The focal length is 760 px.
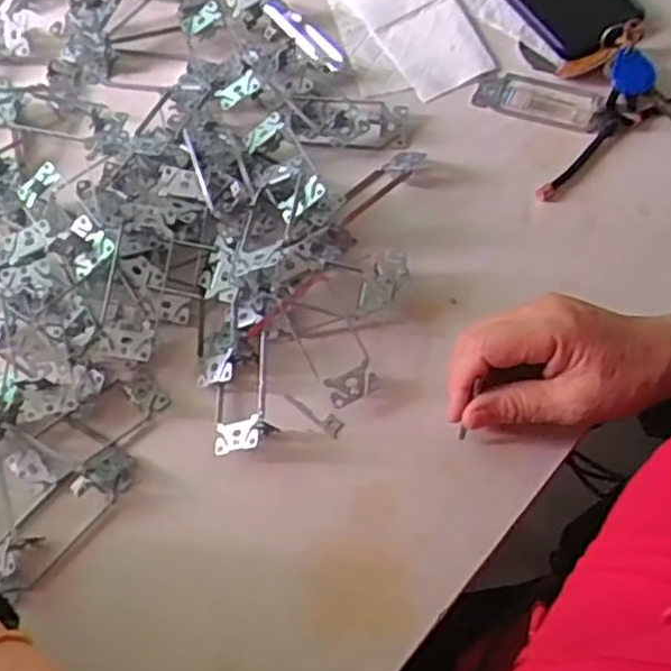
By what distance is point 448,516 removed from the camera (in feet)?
1.519

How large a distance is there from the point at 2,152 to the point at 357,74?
0.283 m

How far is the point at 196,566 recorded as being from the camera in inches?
17.87

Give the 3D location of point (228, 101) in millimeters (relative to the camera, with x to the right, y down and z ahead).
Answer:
(-82, -178, 576)

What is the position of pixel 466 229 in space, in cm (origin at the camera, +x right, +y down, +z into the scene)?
(9.3, -7.6, 55.1)

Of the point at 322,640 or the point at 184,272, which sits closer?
the point at 322,640

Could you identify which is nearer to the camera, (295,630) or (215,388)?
(295,630)

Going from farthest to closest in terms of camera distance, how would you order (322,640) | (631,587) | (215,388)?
(215,388)
(322,640)
(631,587)

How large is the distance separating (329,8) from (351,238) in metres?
0.226

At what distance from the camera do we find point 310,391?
496mm

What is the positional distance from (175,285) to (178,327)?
1.17 inches

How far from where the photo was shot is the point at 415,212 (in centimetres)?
55.6

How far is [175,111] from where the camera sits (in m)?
0.574

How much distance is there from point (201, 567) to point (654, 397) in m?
0.284

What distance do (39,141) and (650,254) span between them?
1.501ft

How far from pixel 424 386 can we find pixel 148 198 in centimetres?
24.0

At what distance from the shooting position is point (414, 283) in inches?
20.85

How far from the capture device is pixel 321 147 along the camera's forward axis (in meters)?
0.572

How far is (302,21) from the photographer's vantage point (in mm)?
631

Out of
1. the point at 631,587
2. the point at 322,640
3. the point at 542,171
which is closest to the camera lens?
the point at 631,587

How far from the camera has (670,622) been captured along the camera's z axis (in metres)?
0.279

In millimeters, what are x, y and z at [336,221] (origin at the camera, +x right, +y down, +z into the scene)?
(0, -79, 529)

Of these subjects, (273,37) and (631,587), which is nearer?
(631,587)
